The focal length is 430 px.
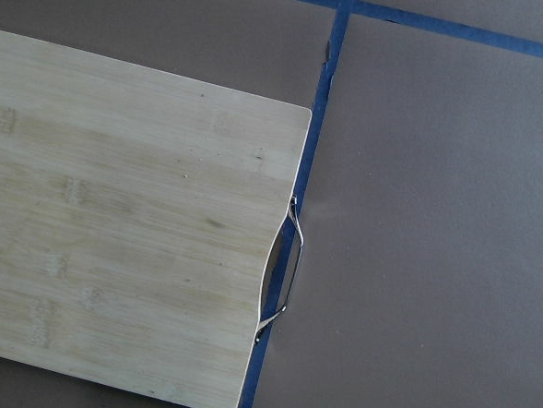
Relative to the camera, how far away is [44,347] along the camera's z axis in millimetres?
330

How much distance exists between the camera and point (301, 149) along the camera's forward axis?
31.9cm

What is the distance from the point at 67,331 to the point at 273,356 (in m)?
0.161

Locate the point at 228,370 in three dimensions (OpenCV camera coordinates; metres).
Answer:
(-0.033, 0.128, 0.327)

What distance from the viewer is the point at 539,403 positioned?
0.335 meters

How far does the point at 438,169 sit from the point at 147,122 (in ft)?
0.736

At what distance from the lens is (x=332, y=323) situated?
0.335m

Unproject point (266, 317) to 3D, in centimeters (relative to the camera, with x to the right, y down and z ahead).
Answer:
(-0.4, 8.9, 33.5)

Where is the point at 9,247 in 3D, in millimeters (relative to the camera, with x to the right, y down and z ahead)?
(-201, 34, 326)

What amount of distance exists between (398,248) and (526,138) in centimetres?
12.9

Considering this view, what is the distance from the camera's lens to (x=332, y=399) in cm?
33.7

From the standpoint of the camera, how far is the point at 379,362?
0.336 meters

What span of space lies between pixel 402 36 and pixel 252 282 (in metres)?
0.219

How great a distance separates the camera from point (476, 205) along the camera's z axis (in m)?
0.330

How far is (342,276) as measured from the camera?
0.333m

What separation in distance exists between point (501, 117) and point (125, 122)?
0.285 meters

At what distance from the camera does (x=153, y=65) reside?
12.97 inches

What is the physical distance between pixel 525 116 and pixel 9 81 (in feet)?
1.288
